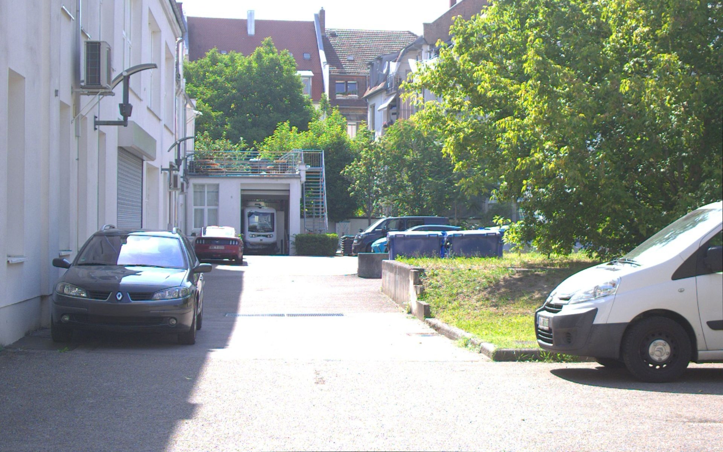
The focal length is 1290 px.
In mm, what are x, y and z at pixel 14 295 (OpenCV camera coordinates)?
(-4006, 852, 14982)

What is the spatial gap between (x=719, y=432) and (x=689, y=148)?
12583 millimetres

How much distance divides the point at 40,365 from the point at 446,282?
1016 centimetres

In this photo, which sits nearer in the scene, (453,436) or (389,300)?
(453,436)

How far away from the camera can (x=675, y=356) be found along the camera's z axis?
41.2 ft

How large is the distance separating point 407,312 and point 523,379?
992 cm

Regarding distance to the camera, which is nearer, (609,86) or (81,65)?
(81,65)

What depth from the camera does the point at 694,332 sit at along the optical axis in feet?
41.5

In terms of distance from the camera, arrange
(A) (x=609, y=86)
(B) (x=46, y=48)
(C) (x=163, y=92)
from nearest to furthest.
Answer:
(B) (x=46, y=48) → (A) (x=609, y=86) → (C) (x=163, y=92)

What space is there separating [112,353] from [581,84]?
9.95 metres

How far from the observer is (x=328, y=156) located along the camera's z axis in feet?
248

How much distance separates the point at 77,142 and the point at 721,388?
37.7 ft

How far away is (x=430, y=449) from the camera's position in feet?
27.9

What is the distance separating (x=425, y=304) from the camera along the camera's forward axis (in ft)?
74.0

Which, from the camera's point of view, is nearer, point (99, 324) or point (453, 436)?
point (453, 436)

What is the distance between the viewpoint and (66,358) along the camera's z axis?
14.0m

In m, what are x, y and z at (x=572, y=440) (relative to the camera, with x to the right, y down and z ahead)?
(1.48, 1.51, 8.96)

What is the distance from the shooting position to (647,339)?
12598 millimetres

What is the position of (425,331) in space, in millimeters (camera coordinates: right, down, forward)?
(987, 1632, 19230)

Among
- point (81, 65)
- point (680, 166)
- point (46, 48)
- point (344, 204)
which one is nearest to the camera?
point (46, 48)

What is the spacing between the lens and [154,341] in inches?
641

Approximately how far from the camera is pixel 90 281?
18.0 m

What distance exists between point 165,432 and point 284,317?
12502 mm
